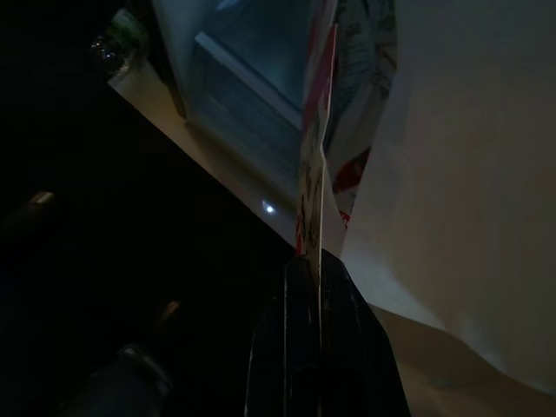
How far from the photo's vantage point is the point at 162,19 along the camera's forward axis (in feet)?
1.19

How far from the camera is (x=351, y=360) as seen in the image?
67 millimetres

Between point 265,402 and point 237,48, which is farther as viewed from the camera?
point 237,48

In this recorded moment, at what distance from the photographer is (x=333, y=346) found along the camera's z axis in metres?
0.07

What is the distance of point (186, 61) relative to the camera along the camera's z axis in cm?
46.1

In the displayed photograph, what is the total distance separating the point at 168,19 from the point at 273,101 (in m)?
0.14

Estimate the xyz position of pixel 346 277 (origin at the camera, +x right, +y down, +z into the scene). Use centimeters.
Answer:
(1.5, 1.7, 8.2)

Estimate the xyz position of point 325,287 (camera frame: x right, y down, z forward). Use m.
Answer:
(0.010, 0.019, 0.079)

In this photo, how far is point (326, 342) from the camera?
7.1cm

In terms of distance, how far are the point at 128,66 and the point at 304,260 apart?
2.180ft

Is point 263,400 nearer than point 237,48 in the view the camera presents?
Yes

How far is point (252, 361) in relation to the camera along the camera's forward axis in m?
0.07

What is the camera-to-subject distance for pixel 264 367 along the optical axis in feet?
0.22

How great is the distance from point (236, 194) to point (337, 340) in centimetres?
60.5

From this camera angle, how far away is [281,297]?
0.270 feet

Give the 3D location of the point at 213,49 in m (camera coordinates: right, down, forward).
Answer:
(-0.068, -0.161, 0.363)

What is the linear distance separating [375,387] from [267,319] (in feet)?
0.09

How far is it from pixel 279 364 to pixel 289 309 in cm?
1.4

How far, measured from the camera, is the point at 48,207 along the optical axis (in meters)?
0.59
